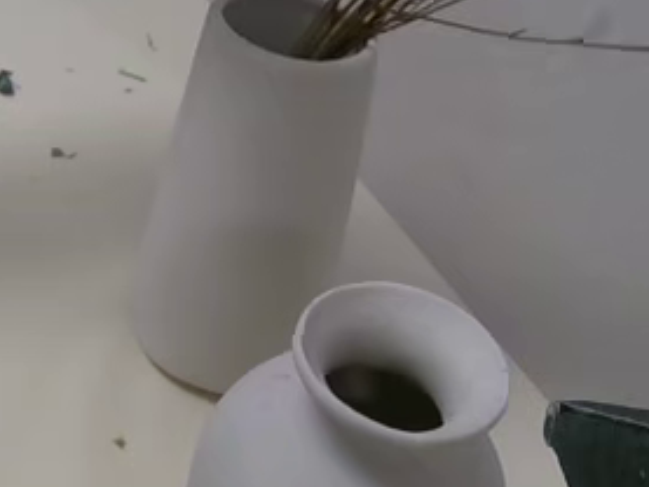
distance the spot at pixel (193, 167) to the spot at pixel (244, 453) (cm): 13
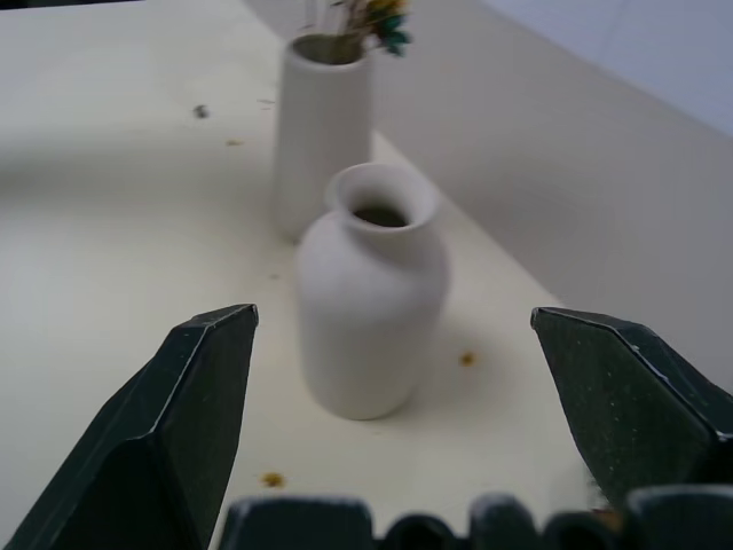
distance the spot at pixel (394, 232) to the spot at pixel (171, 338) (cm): 12
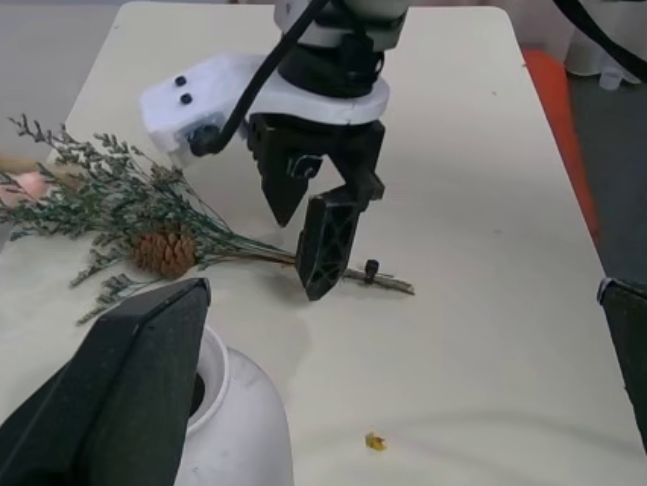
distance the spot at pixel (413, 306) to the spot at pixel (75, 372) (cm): 31
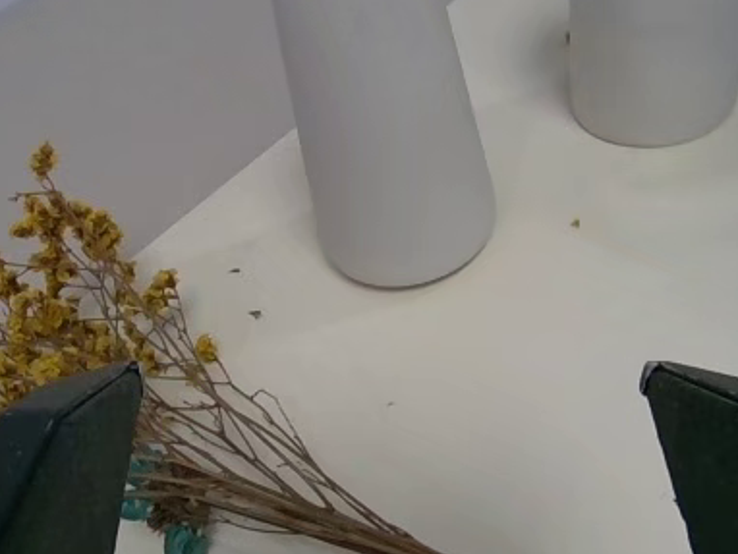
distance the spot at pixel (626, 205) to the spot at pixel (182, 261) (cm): 21
